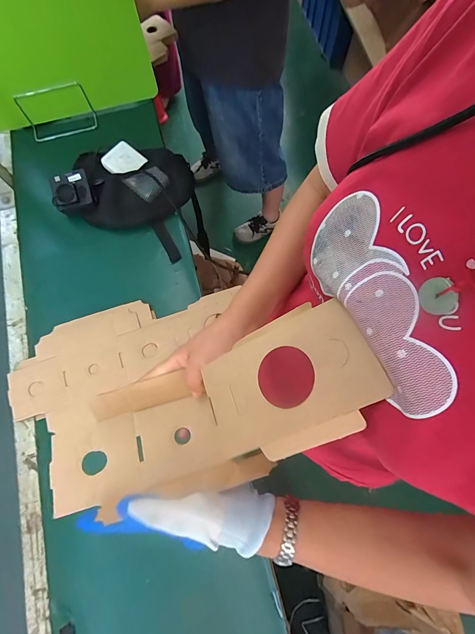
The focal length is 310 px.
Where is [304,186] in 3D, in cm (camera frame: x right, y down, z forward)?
(8.7, -16.9, 40.6)

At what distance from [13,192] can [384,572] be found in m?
0.93

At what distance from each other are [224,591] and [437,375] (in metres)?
0.54

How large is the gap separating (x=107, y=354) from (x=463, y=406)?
552 mm

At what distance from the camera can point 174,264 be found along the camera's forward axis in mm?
646

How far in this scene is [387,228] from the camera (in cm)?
21.1

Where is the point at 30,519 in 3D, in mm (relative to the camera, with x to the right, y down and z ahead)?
(-347, 340, 525)

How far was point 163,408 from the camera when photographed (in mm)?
403

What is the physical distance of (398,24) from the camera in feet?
3.35

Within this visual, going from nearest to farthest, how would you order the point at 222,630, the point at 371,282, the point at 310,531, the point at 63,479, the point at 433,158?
1. the point at 433,158
2. the point at 371,282
3. the point at 310,531
4. the point at 63,479
5. the point at 222,630

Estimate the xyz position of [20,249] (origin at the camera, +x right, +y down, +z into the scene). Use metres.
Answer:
(-0.469, -0.145, 0.676)

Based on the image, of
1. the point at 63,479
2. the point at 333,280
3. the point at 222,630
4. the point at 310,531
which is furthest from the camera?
the point at 222,630

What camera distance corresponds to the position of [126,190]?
0.66 m

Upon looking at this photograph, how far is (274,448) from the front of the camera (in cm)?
26.1

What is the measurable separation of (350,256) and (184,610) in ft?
1.95

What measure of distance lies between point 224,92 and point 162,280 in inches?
24.57

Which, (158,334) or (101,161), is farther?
(101,161)

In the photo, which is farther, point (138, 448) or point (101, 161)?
point (101, 161)

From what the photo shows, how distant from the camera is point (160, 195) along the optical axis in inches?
26.60

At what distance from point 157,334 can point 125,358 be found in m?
0.07

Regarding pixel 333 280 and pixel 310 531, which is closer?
pixel 333 280

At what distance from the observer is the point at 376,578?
0.968ft

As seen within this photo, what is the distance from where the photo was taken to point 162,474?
36.8 cm
